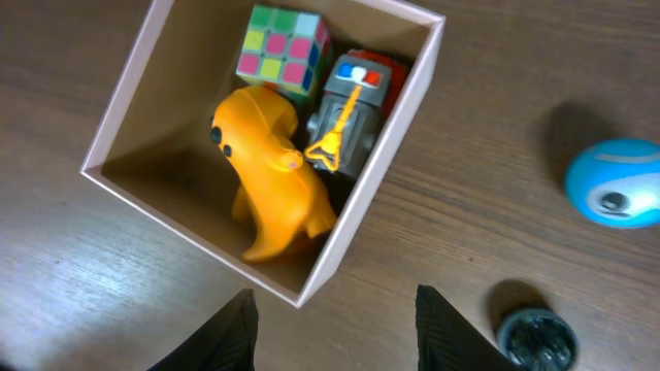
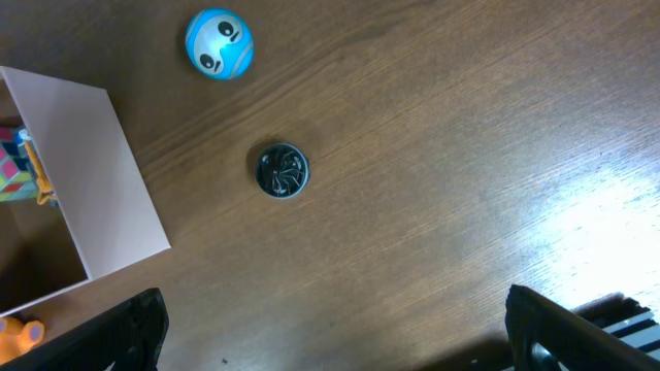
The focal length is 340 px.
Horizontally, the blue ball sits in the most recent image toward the left.
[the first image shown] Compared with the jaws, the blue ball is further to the right in the image.
